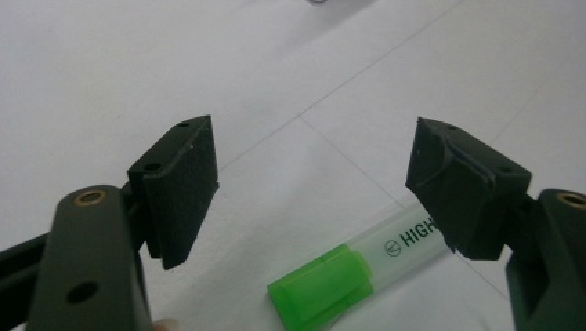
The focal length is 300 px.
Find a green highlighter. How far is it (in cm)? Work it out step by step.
Pixel: (326, 286)
Edge pixels: (342, 246), (371, 294)
Size in the image = sqrt((371 - 342)^2 + (294 - 246)^2) = 56 px
Physical size ≈ 2.4 cm
Depth = focal length * physical size / size in the image = 300 * 2.4 / 56 = 12.9 cm
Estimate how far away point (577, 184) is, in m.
0.17
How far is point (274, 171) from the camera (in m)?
0.17
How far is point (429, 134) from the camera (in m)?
0.10
